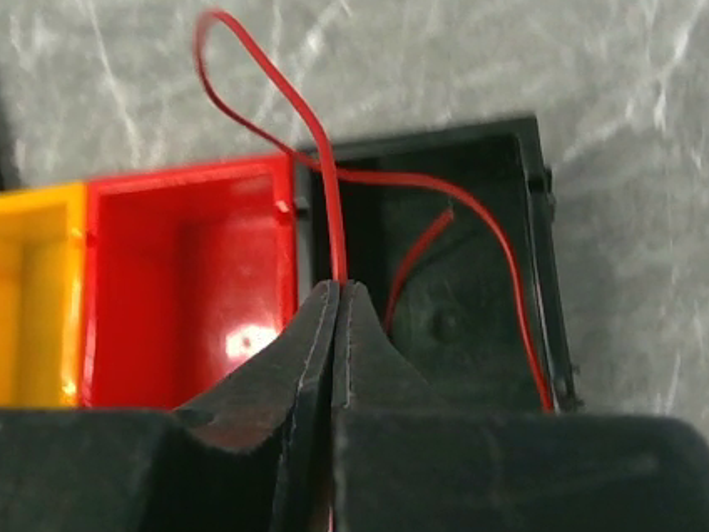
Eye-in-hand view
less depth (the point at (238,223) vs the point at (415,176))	the point at (415,176)
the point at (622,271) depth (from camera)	35.1 centimetres
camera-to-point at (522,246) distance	36.3 centimetres
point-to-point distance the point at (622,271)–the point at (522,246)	5.4 centimetres
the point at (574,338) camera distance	35.3 centimetres
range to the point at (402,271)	37.9 centimetres
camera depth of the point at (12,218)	39.1 centimetres
